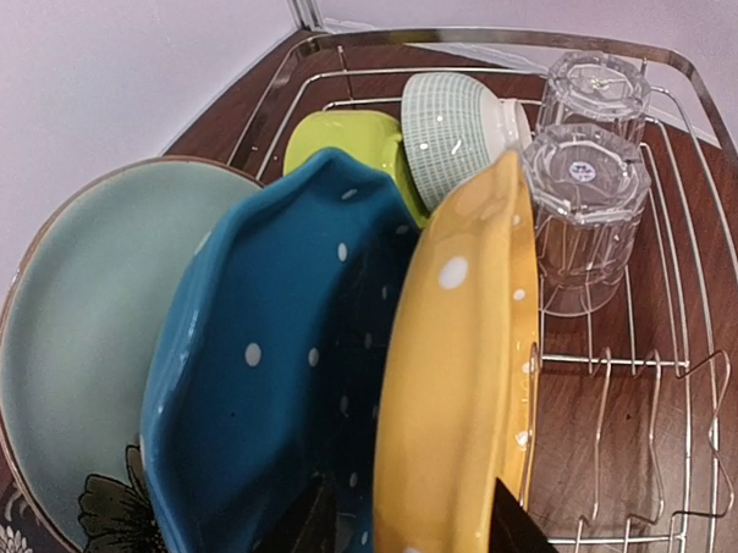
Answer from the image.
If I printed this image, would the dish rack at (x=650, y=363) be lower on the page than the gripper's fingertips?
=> no
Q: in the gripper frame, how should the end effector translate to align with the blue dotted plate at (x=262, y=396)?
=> 0.042 metres to the left, 0.010 metres up
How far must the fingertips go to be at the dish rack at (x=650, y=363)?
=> around 0.227 metres
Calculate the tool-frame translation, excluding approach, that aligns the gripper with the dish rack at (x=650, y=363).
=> 0.168 metres to the right, 0.063 metres down
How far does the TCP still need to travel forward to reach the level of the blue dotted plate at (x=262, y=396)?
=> around 0.026 metres
